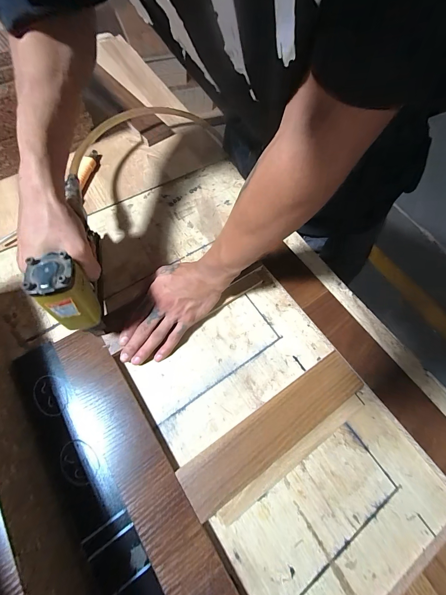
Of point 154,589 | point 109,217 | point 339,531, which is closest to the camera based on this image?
point 154,589

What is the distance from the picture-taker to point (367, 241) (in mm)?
525

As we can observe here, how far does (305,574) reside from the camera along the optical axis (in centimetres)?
30.2

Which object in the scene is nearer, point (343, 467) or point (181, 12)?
point (181, 12)

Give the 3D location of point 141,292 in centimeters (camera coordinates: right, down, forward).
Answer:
(-12.5, -0.7, 41.0)

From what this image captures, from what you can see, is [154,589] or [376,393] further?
[376,393]

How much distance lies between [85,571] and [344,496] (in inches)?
11.82

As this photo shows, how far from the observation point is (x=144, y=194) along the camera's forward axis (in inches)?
20.20

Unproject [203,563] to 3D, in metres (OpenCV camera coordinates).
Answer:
(-0.020, 0.287, 0.288)

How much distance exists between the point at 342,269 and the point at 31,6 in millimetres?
576

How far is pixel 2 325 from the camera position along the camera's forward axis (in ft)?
1.28

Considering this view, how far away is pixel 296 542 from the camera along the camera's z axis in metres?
0.31

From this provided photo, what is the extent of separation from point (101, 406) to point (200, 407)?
0.417 feet

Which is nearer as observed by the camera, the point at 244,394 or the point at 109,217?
the point at 244,394

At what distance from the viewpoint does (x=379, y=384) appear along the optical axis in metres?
0.38

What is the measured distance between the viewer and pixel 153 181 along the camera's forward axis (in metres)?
0.53

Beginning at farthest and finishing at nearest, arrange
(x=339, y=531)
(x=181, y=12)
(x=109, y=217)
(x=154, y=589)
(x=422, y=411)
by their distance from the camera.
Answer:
(x=109, y=217) → (x=422, y=411) → (x=339, y=531) → (x=154, y=589) → (x=181, y=12)

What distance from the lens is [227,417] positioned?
14.33 inches

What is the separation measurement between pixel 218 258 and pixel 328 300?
0.20 meters

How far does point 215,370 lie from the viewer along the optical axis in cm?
38.7

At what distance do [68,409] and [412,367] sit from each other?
19.25 inches

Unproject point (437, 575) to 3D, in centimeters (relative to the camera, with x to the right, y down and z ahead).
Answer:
(23.6, 30.6, 29.6)

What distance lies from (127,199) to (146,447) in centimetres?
41.7
